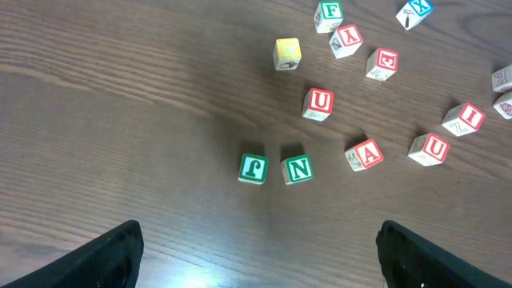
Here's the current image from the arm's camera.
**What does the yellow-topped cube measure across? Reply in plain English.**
The yellow-topped cube has a width of 3.6 cm.

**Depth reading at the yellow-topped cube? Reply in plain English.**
The image puts the yellow-topped cube at a depth of 34.5 cm.

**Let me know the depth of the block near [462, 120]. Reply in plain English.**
The estimated depth of the block near [462, 120] from the camera is 34.5 cm.

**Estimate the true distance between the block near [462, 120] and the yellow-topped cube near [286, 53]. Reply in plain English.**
A straight line from the block near [462, 120] to the yellow-topped cube near [286, 53] would be 25.2 cm long.

